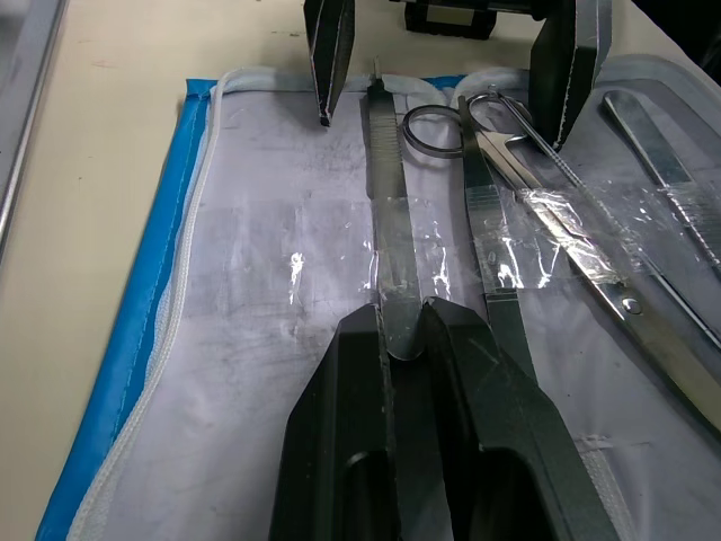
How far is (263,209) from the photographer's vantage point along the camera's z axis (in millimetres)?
123

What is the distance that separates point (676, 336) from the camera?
10.2 centimetres

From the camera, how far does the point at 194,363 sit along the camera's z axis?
9.7 cm

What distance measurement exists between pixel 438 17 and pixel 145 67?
0.12 m

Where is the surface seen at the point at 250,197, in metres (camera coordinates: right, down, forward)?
(-0.031, -0.020, 0.126)

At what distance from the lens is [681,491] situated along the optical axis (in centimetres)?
8.3

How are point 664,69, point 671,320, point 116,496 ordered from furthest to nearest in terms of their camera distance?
point 664,69, point 671,320, point 116,496

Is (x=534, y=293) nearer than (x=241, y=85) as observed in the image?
Yes

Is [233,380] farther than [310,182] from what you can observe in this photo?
No

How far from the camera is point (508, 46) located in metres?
0.18

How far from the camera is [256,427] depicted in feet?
0.29

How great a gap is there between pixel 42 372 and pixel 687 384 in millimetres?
148

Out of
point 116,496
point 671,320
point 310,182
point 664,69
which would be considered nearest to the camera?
point 116,496

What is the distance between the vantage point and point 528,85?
158mm

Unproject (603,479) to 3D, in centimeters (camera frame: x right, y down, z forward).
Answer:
(4.7, 4.1, 8.4)

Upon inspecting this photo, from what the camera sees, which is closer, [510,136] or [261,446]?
[261,446]

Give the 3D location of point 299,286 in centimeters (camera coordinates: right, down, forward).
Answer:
(-1.5, 0.5, 10.8)

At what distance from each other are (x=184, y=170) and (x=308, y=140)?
39 millimetres

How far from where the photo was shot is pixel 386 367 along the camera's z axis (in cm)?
7.0

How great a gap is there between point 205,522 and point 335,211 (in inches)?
3.09

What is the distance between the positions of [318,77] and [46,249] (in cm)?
9.5

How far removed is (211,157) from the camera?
135 mm

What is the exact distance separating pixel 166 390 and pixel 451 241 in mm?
77
